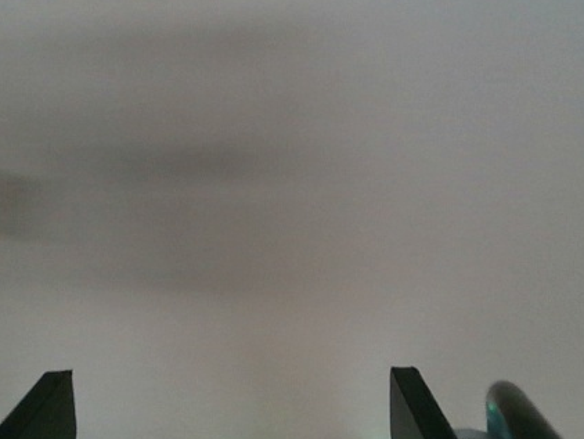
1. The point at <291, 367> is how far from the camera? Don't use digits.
Sixty-two centimetres
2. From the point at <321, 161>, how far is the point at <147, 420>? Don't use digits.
Forty centimetres
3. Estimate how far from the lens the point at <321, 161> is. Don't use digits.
Fifty-one centimetres
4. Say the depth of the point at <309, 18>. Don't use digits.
Forty-six centimetres
